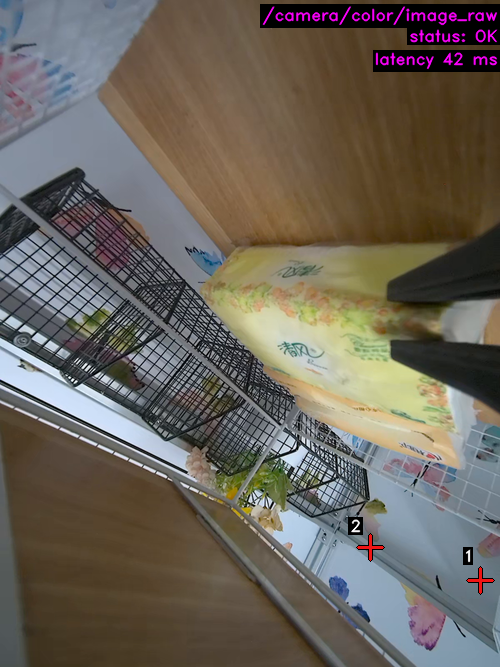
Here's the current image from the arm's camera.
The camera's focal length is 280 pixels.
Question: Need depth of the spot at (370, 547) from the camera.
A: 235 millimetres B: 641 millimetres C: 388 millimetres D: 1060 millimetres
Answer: B

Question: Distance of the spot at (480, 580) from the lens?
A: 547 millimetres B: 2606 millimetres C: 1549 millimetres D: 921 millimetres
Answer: A

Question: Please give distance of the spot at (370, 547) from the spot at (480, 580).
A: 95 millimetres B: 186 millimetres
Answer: B

